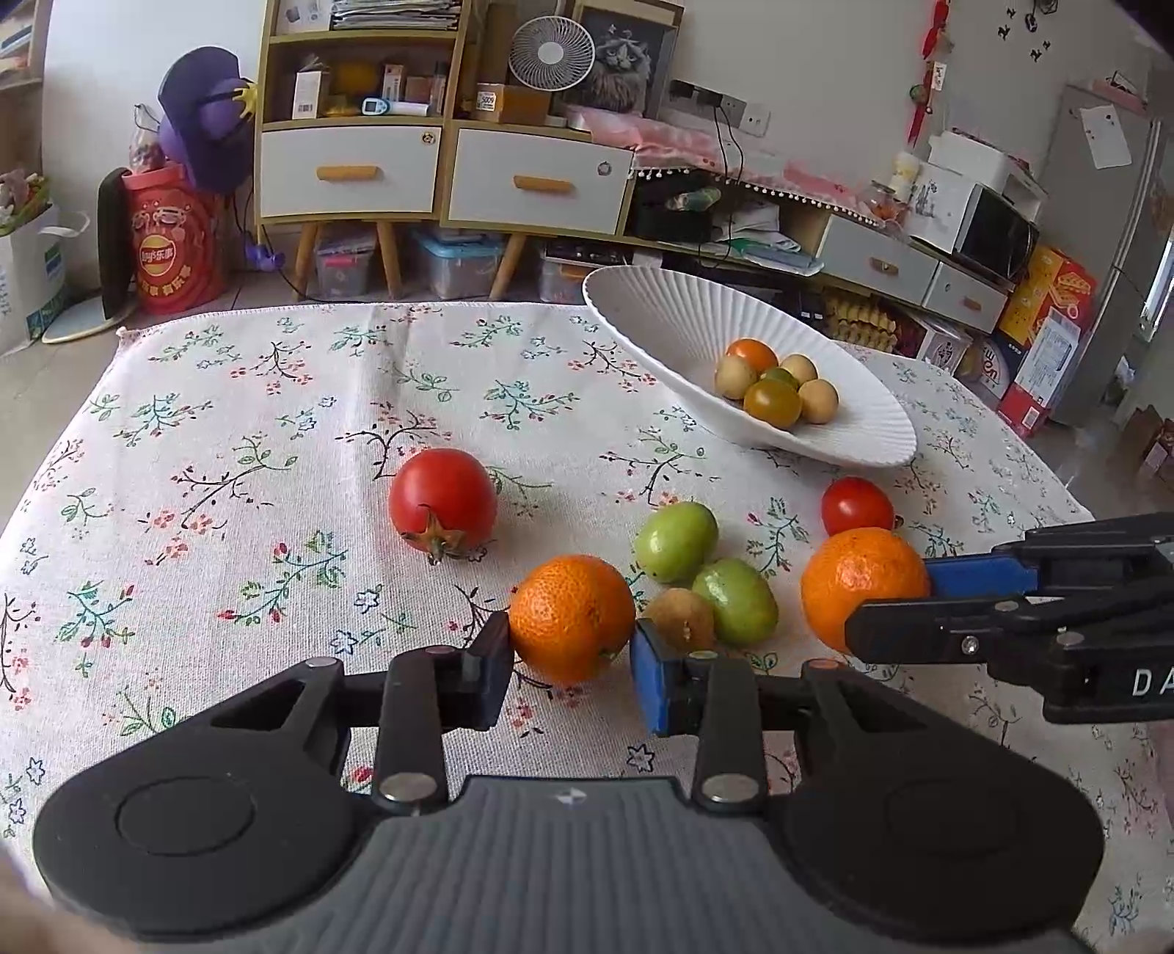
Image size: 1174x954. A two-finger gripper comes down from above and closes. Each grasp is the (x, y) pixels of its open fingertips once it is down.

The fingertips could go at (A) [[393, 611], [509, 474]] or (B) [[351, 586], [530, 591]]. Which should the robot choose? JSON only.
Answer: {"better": "A", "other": "slips"}

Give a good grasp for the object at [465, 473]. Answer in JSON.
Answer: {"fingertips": [[361, 524], [522, 527]]}

